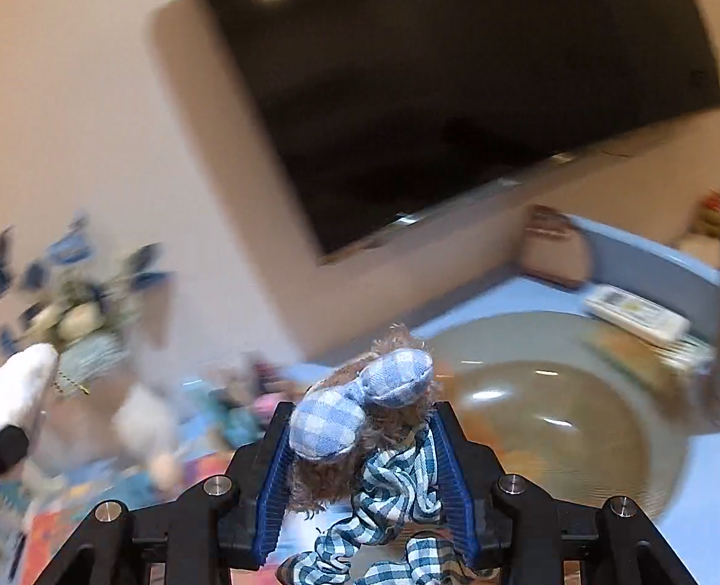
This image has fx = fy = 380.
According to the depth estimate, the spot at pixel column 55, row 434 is 51cm from the camera.
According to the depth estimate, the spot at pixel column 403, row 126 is 39cm from the camera.
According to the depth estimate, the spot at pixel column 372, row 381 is 10cm from the camera.
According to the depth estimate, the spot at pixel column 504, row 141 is 42cm from the camera.
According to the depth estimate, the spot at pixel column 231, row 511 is 7cm from the camera.
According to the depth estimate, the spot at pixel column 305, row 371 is 55cm from the camera.
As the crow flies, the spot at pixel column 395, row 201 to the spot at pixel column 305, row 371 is 28cm.
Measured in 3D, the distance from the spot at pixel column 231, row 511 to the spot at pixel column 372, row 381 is 5cm.
